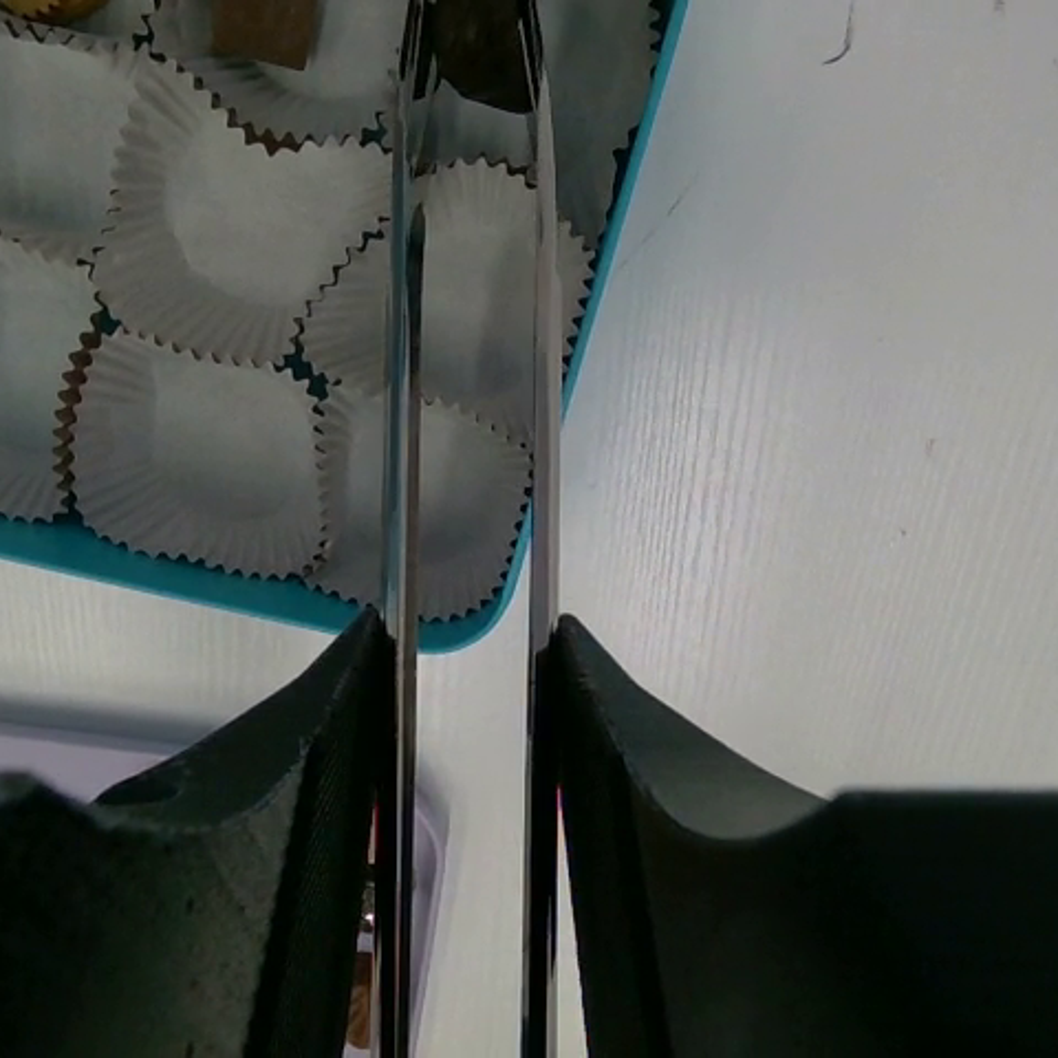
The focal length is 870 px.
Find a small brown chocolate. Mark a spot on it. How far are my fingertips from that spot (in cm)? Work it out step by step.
Where the fingertips would meet: at (467, 632), depth ~ 14.9 cm
Small brown chocolate: at (287, 42), depth ~ 21.3 cm
Ahead = object depth - fingertip depth = 21.3 - 14.9 = 6.4 cm
Right of the fingertips ~ -4.6 cm
Down from the fingertips ~ -13.9 cm
Total distance = sqrt(ahead**2 + right**2 + down**2) = sqrt(6.4**2 + (-4.6)**2 + (-13.9)**2) = 16.0 cm
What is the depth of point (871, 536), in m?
0.278
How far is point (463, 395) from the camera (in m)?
0.255
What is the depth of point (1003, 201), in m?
0.244
